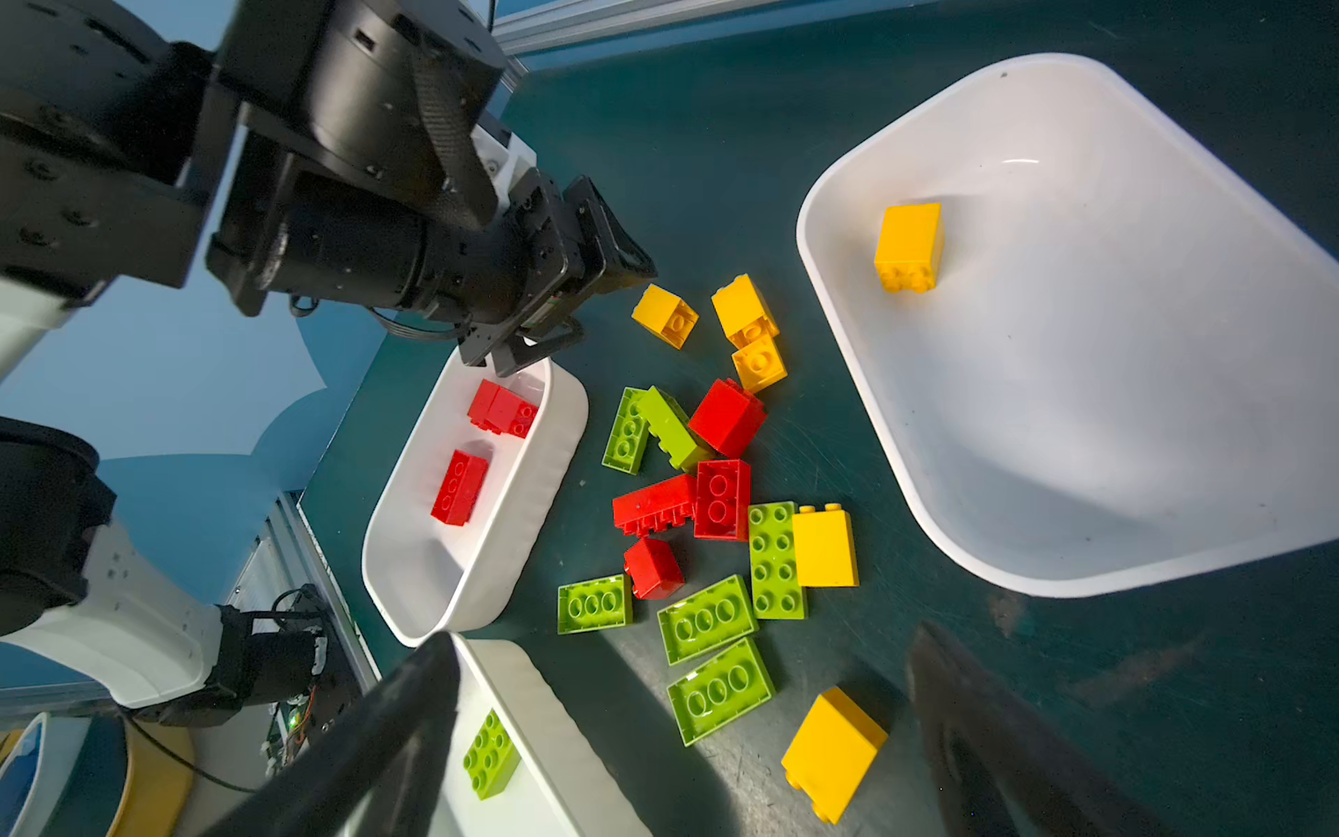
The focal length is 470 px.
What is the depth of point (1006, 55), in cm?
32.8
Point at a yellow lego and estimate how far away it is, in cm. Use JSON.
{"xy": [913, 231], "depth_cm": 28.7}
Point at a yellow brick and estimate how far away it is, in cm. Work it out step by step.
Pixel: (825, 542)
Edges: (795, 549), (853, 544)
Size in pixels = √((853 - 795)² + (549 - 544)²) = 58 px
Real size ≈ 3.3 cm
Distance = focal length · real size / size in pixels = 470 · 3.3 / 58 = 26.7 cm
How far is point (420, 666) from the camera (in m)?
0.079
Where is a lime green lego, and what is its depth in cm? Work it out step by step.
Pixel: (708, 620)
Edges: (663, 640), (748, 601)
Size in pixels = √((748 - 663)² + (640 - 601)²) = 94 px
Real size ≈ 6.4 cm
Distance = focal length · real size / size in pixels = 470 · 6.4 / 94 = 32.0 cm
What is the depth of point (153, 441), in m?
0.606
